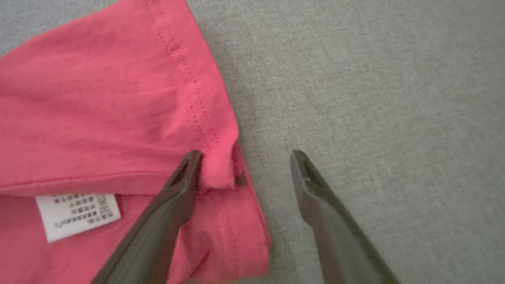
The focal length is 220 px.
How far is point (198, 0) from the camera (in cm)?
13.7
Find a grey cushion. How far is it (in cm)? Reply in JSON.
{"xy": [372, 46], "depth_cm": 12.7}
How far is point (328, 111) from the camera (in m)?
0.11
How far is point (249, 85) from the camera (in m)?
0.12
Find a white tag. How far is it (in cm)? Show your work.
Pixel: (73, 212)
Endpoints: (74, 193), (84, 230)
Apparent span = √((84 - 74)² + (230 - 193)²) = 38 px
True span ≈ 1.6 cm
Distance from the camera = focal length × true span / apparent span = 220 × 1.6 / 38 = 9.3 cm
